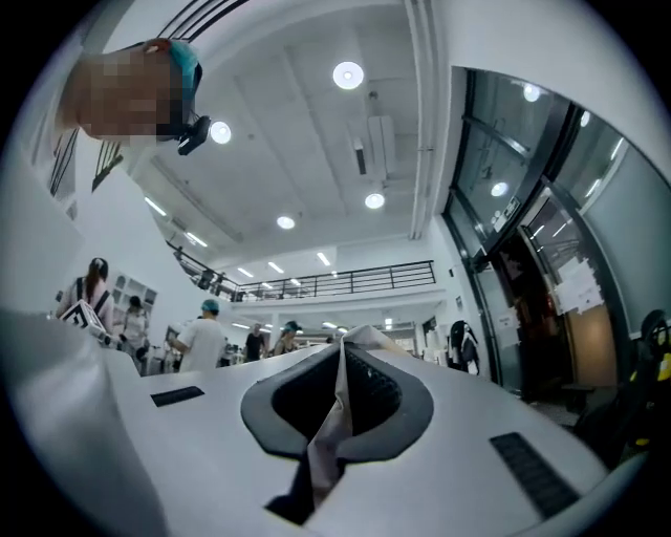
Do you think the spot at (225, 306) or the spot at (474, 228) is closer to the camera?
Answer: The closer one is the spot at (474, 228).
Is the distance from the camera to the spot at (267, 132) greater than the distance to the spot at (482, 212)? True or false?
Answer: true
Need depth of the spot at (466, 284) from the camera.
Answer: It's about 9.8 ft away.
